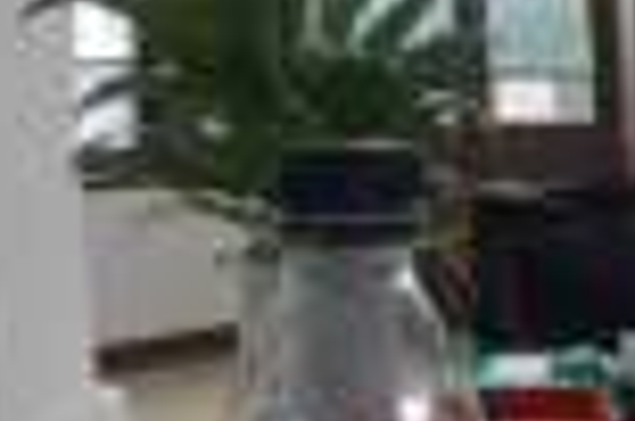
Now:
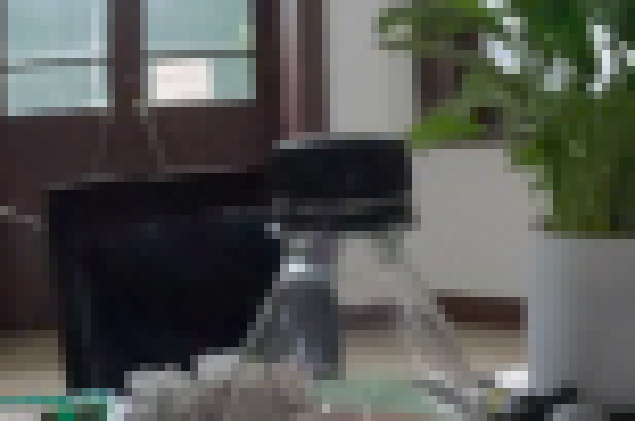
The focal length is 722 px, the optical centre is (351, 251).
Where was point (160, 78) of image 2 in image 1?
[506, 96]
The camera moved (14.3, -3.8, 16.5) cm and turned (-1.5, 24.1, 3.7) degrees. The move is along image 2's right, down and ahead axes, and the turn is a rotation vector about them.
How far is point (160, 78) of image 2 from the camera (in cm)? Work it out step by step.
Same point in image 1: (506, 96)
Lens distortion: too large to triangulate
Depth ≈ 336.7 cm
